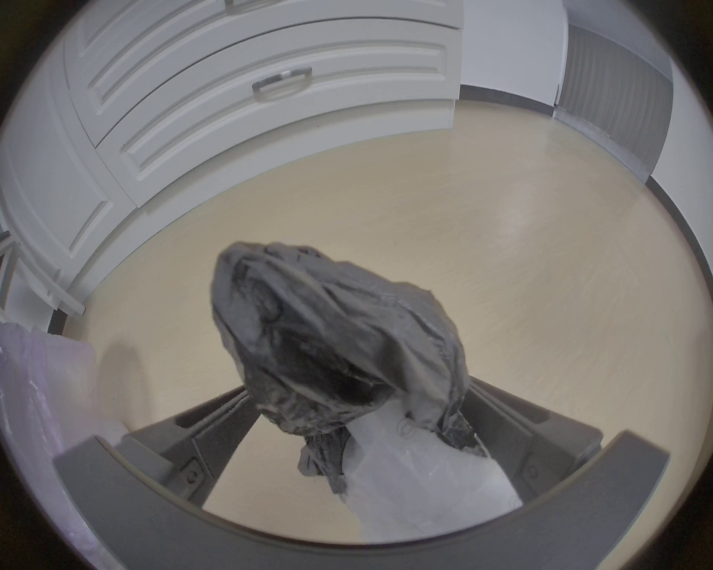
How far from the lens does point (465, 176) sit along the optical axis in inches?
10.14

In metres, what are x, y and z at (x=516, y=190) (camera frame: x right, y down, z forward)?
(0.252, -0.149, 0.230)

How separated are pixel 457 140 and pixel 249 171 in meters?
0.473

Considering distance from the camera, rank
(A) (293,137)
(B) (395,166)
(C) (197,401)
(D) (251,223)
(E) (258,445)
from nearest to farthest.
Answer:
1. (E) (258,445)
2. (C) (197,401)
3. (D) (251,223)
4. (B) (395,166)
5. (A) (293,137)

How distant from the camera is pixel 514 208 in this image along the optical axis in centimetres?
20.8

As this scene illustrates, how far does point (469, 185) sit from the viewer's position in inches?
9.55

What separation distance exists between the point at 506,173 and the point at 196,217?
61.1 centimetres

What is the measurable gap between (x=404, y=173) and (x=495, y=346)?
0.887 ft

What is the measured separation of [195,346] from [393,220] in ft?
0.865

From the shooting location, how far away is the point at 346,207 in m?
0.243

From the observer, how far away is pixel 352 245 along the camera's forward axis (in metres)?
0.204

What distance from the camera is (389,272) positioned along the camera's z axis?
17.9cm

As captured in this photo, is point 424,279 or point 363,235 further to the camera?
point 363,235

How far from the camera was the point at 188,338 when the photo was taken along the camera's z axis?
0.170 metres

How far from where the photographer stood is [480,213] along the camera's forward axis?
0.208m

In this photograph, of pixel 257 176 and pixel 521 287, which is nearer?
pixel 521 287

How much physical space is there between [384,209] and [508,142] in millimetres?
473

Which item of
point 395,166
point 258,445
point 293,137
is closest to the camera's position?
point 258,445

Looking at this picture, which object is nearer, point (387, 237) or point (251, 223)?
point (387, 237)

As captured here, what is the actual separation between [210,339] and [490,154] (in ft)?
1.826

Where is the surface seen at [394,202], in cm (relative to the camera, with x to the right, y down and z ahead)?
(4.9, -10.7, 23.5)

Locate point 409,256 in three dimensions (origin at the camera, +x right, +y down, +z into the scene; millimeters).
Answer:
(53, -29, 186)

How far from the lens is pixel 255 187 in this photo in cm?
32.8
